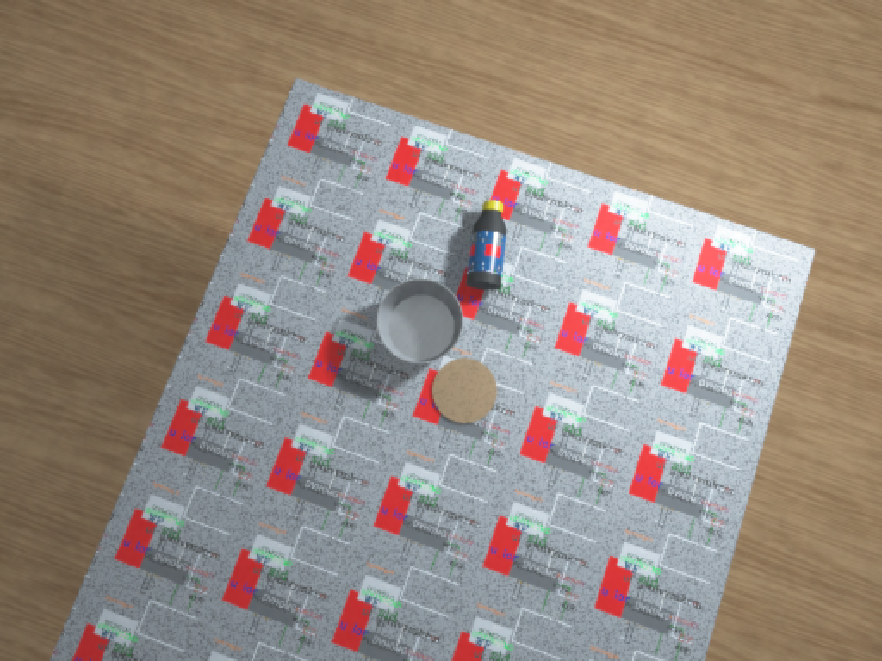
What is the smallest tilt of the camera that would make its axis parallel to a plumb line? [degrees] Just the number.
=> 9
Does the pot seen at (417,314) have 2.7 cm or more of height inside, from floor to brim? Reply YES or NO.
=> YES.
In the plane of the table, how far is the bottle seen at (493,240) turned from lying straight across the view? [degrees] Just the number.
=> 83
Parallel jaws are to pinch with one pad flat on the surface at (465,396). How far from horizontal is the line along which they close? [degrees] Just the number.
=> 90
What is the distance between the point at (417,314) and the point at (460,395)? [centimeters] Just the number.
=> 13.4
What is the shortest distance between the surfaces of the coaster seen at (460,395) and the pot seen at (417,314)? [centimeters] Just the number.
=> 1.5
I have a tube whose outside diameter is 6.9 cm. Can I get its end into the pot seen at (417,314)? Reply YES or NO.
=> YES.
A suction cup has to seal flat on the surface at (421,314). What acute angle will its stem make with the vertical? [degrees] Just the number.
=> 0
